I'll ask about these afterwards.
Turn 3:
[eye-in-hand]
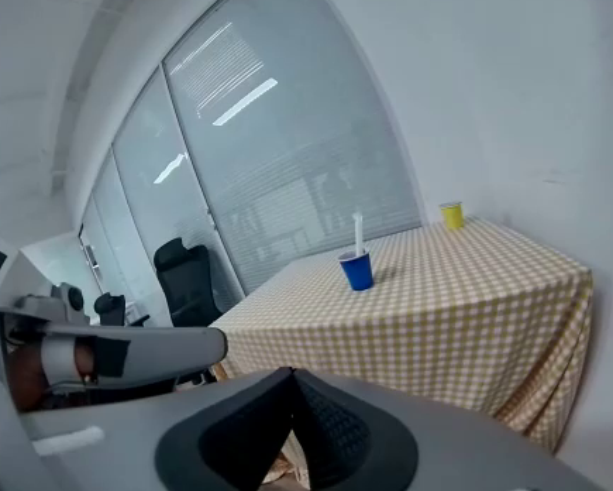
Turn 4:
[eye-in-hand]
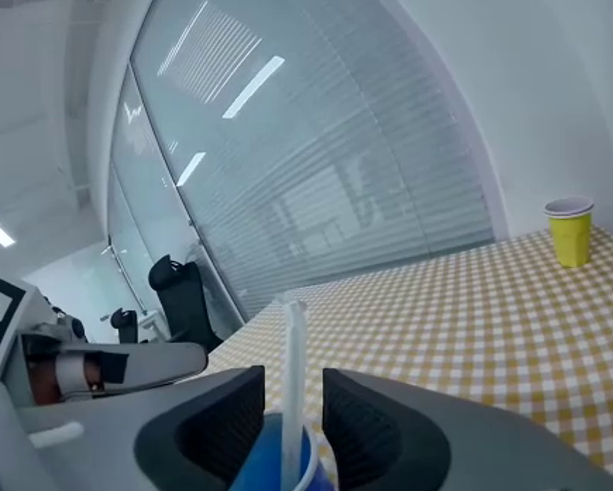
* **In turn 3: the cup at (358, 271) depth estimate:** 42.1 cm.
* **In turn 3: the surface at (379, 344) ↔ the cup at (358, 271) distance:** 15.0 cm.
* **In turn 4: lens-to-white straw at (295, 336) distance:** 11.7 cm.
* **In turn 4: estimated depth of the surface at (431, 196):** 43.1 cm.
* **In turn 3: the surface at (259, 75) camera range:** 89.7 cm.
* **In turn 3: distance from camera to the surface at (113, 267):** 232.1 cm.
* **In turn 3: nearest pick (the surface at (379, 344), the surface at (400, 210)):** The surface at (379, 344).
